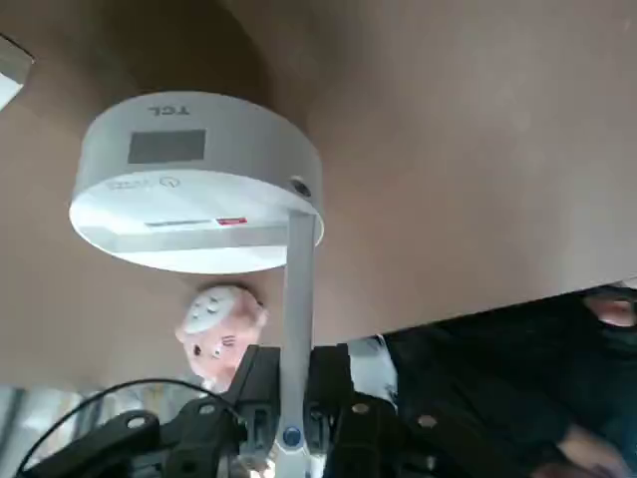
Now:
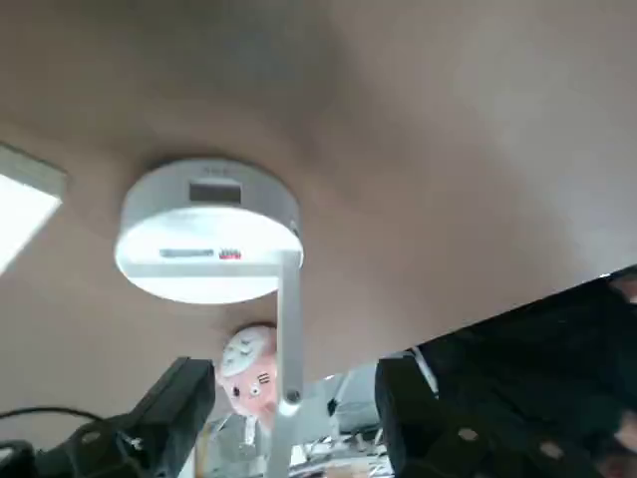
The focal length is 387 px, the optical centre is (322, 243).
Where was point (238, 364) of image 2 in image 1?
[203, 322]
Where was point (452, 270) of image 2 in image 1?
[443, 258]
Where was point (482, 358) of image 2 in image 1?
[447, 356]
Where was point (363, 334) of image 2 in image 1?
[337, 312]
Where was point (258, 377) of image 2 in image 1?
[223, 339]
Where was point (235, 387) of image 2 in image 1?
[197, 346]
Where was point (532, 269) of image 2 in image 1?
[523, 271]
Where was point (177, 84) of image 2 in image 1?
out of view
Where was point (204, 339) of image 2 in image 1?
[170, 291]
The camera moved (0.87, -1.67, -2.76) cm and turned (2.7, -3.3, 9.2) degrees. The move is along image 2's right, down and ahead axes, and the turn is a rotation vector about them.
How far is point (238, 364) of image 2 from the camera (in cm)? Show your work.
Same point in image 1: (203, 322)
Lens distortion: small
Corrected for the turn = (203, 322) rotated by (-2.7, 3.3, -9.2) degrees = (241, 356)
Shift in y = 356 - 364 = -8 px, too small to triangulate
Depth: about 39.6 cm
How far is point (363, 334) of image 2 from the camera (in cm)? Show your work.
Same point in image 1: (337, 312)
Lens distortion: small
Corrected for the turn = (337, 312) rotated by (-2.7, 3.3, -9.2) degrees = (372, 326)
Shift in x = 372 - 363 = 9 px, too small to triangulate
Depth: about 50.2 cm
